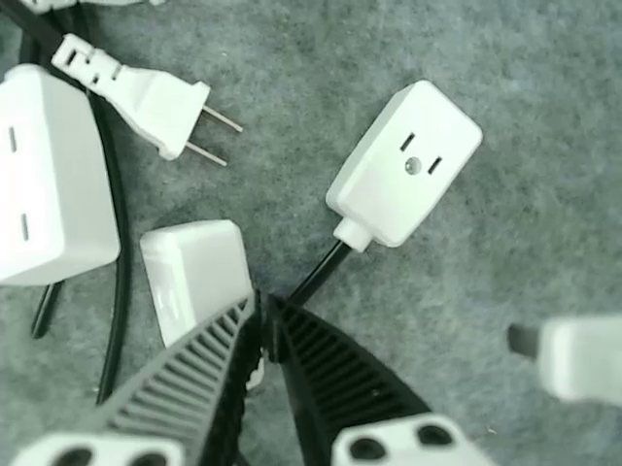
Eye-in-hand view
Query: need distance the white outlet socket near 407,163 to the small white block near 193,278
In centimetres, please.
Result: 6.4 centimetres
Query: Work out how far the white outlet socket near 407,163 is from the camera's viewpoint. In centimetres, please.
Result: The depth is 12.0 centimetres.
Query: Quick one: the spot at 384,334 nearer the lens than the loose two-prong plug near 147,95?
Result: Nope
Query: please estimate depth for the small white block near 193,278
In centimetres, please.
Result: It's 11.2 centimetres away.
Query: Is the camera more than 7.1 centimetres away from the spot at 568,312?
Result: Yep
